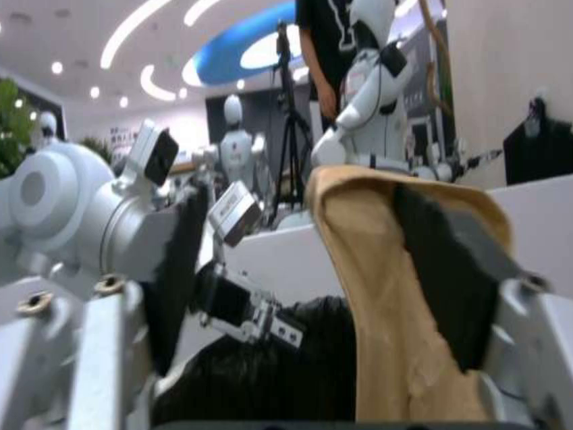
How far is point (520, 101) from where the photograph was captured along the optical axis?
149.9cm

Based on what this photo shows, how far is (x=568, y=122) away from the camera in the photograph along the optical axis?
1297 mm

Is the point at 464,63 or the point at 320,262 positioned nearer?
the point at 320,262

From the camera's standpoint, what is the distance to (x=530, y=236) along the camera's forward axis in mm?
721

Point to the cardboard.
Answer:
(386,302)

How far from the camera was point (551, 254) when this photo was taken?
28.64 inches

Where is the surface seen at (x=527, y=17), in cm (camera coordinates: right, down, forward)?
(102.3, -62.9, 140.4)

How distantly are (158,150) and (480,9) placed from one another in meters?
1.86

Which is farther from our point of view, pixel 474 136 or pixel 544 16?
pixel 474 136

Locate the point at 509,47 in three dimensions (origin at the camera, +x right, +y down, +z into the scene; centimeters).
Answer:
(102.6, -57.8, 151.9)

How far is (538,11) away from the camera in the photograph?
1354mm

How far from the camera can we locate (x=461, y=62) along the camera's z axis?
6.096 feet

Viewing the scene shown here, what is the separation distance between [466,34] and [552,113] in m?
0.61

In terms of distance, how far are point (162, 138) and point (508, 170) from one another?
1.67 m

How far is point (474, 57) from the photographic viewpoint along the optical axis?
5.723ft

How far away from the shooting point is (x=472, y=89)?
1.80 m

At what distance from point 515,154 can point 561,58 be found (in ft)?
1.08
